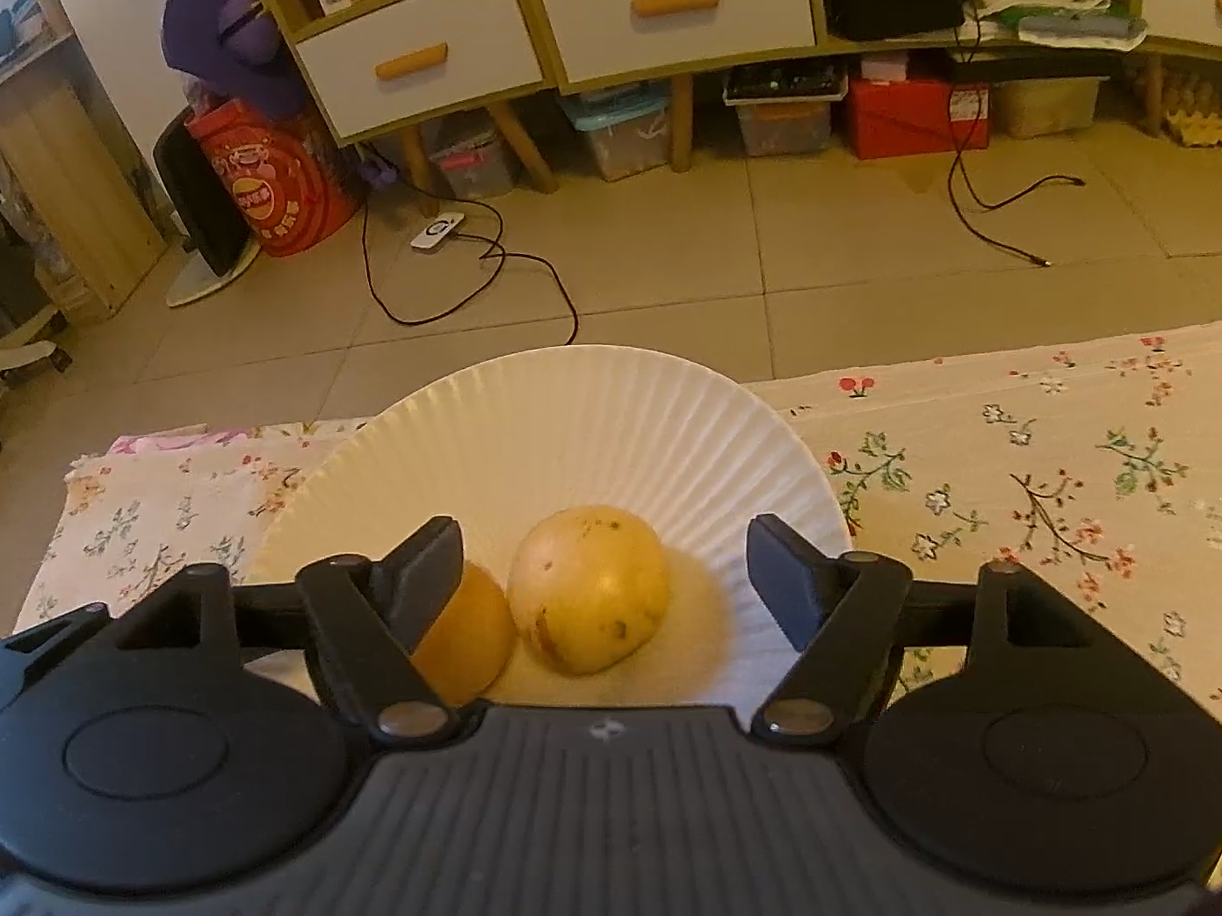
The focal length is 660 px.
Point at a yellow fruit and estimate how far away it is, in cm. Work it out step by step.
Pixel: (588, 586)
Opposite edges: (511, 608), (667, 569)
Span in the image = √((667 − 511)² + (608 − 569)²) = 161 px
Real span ≈ 4.6 cm
Depth = focal length × real span ÷ span in the image = 660 × 4.6 ÷ 161 = 18.9 cm
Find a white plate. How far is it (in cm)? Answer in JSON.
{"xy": [514, 439], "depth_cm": 24.1}
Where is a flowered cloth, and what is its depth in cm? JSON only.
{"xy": [1144, 471], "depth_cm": 18.0}
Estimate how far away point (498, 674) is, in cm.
19.8
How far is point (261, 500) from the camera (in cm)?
27.7
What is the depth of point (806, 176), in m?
0.912
